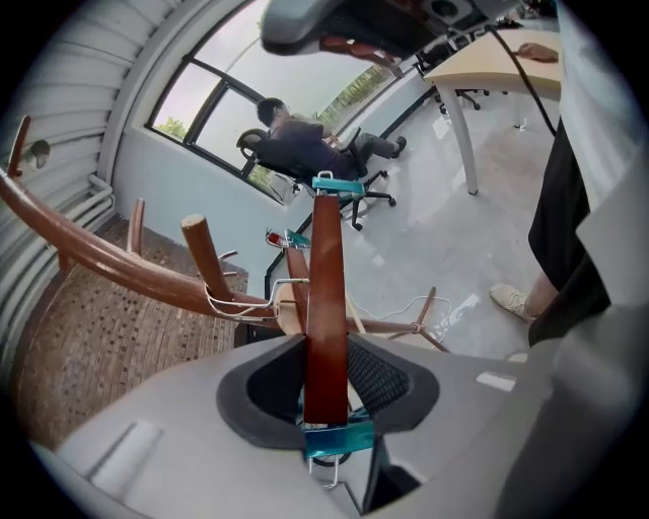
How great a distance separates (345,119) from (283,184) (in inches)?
47.47

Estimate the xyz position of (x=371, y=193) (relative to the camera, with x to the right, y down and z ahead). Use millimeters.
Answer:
(415, -571, 1240)

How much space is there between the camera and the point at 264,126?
138.2 centimetres

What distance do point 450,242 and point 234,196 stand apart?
2059mm

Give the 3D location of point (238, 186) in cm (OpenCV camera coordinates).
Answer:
(-97.1, -83.0, 151.9)

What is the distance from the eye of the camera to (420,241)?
35.40 inches

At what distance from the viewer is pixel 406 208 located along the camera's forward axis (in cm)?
107.0

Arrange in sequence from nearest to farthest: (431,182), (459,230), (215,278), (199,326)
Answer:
(215,278) → (459,230) → (431,182) → (199,326)

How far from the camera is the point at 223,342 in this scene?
4.176ft

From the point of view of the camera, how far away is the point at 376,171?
1.49m

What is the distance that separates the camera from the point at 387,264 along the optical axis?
102.5 cm

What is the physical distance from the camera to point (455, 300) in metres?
0.63

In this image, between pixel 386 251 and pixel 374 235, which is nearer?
pixel 386 251

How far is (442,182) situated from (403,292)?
0.86 metres

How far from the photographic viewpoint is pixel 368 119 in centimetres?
140.5

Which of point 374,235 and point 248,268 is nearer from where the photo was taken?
point 374,235

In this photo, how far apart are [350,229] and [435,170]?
906 mm

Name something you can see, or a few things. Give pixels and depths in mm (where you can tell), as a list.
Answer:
- peg [205, 263]: 102 mm
- wire hook [235, 301]
- clothes hanger [327, 295]
